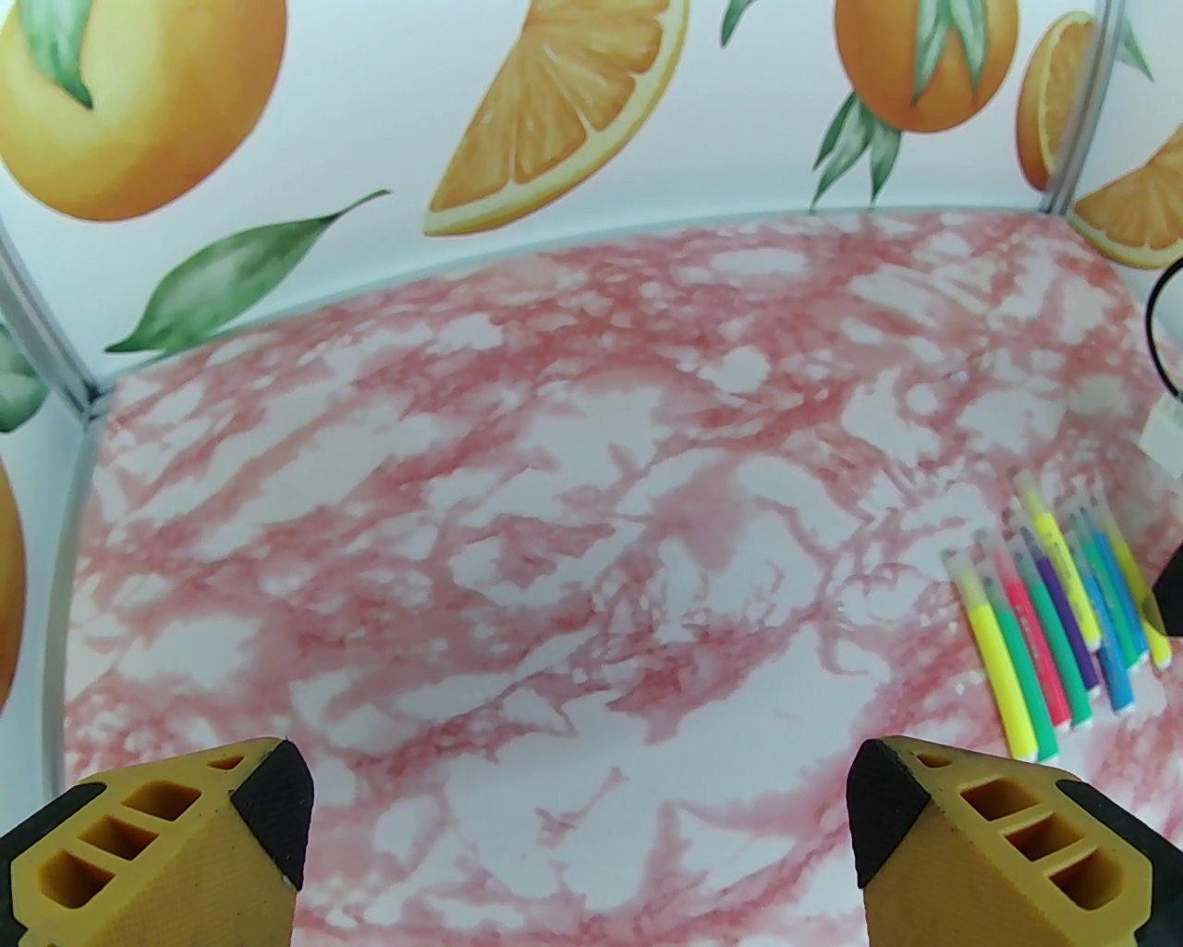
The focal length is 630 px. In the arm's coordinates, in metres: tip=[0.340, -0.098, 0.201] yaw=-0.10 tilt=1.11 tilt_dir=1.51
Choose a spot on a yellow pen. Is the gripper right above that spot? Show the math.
Yellow pen: at (983, 622)
Where the gripper would land: (579, 835)
Offset right in the picture: about 0.225 m
Offset up in the picture: about 0.079 m
Picture right, in the arm's axes = (cos(yaw), sin(yaw)) = (cos(-0.10), sin(-0.10)) = (0.995, -0.100)
Picture up, in the arm's axes = (-sin(yaw), cos(yaw)) = (0.100, 0.995)
Move = offset right * picture right + offset up * picture up = 0.225 * (0.995, -0.100) + 0.079 * (0.100, 0.995) = (0.232, 0.056) m
New position = tip + move = (0.340, -0.098) + (0.232, 0.056) = (0.572, -0.042) m
Distance to move = sqrt(0.232^2 + 0.056^2) = 0.239 m
Lined up (within 0.02 m)? 0.239 >= 0.02, so no
